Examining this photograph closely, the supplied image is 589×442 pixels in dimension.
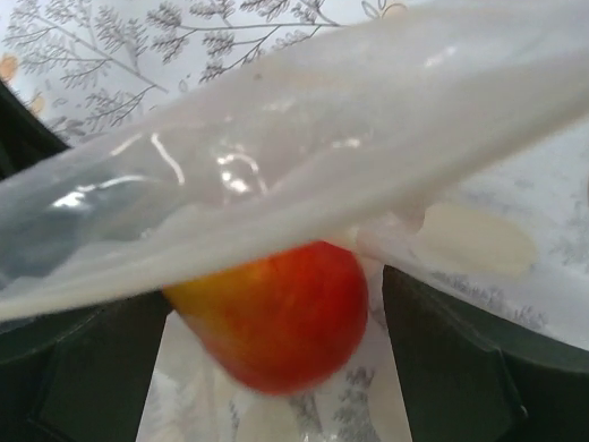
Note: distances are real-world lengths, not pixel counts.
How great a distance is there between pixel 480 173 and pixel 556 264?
0.130 feet

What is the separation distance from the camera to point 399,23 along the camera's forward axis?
179mm

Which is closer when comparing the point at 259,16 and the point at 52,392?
the point at 52,392

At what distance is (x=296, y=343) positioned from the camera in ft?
0.441

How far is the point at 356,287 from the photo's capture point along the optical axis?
146mm

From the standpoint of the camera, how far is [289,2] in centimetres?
20.1

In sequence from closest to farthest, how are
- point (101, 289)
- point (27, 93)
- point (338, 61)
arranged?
point (101, 289) → point (338, 61) → point (27, 93)

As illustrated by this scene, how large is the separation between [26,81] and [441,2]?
9.90 inches

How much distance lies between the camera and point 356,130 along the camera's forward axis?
186 millimetres

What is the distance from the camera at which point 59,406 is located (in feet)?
0.250

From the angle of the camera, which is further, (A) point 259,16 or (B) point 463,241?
(A) point 259,16

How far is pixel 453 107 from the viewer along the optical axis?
0.171 meters

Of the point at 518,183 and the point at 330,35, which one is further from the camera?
the point at 330,35

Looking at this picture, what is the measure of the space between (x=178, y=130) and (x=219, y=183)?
38 millimetres

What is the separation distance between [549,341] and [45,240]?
0.454ft

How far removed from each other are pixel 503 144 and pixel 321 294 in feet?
0.290

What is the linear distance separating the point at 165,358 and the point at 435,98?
6.69 inches

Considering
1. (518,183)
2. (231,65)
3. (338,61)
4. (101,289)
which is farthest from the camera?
(231,65)

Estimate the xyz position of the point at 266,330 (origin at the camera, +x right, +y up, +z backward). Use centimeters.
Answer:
(-0.8, -3.2, -13.2)

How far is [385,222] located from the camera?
0.177 metres

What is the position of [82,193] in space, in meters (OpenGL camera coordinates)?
(-0.073, 0.009, -0.150)

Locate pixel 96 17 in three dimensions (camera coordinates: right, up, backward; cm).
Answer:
(-11.6, 11.9, -25.3)

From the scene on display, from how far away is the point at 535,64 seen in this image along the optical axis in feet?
0.522
